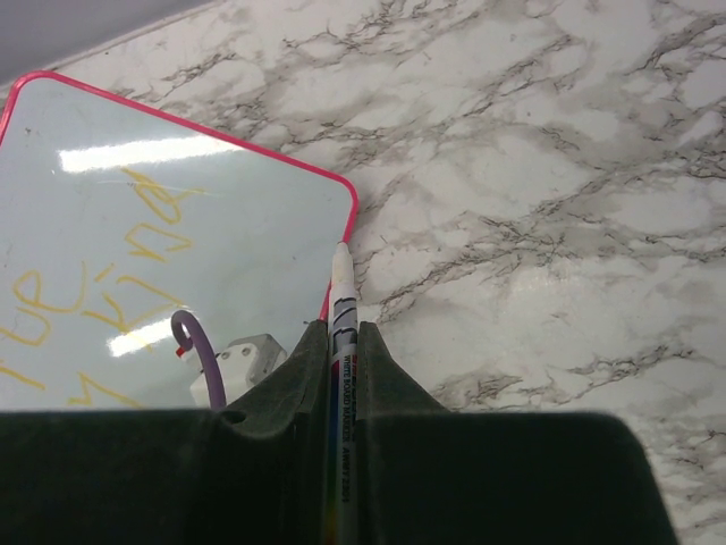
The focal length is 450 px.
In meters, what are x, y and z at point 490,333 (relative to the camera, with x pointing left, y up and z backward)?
(-0.116, -0.054, -0.415)

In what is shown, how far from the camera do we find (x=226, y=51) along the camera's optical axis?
530 millimetres

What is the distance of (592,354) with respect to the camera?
0.392 m

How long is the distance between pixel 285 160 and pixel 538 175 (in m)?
0.240

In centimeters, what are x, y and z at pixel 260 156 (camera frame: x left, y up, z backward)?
(9.7, 10.9, -40.7)

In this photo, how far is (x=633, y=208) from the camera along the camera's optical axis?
400 millimetres

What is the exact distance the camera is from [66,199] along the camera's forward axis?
365 millimetres

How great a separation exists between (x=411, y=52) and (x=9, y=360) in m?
0.470

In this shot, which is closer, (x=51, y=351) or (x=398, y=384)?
(x=398, y=384)

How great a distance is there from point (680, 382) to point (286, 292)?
351 millimetres

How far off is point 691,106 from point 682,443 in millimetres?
297

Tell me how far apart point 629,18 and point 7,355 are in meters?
0.630

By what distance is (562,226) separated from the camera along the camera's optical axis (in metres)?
0.413

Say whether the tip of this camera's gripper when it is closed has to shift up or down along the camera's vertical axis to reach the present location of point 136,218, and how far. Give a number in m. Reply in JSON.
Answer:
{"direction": "up", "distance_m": 0.068}

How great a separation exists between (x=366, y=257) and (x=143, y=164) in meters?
0.220

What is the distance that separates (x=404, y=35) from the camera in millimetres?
476

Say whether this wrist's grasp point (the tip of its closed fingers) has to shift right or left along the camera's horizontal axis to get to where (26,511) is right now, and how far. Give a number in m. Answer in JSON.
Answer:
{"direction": "left", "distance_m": 0.017}

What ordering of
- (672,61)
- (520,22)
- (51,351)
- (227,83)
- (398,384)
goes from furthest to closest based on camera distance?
(227,83) → (520,22) → (672,61) → (51,351) → (398,384)

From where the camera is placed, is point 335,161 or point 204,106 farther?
point 204,106

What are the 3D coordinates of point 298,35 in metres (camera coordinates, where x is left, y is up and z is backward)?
(0.077, 0.275, -0.508)

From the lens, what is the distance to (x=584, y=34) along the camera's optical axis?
431mm

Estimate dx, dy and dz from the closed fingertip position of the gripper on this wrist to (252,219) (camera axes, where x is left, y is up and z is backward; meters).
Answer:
(0.098, 0.070, -0.257)

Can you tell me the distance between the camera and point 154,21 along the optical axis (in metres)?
0.560

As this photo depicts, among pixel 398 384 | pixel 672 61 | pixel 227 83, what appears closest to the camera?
pixel 398 384

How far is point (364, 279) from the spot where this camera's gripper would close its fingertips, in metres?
0.302

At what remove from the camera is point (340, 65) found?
49.0 cm
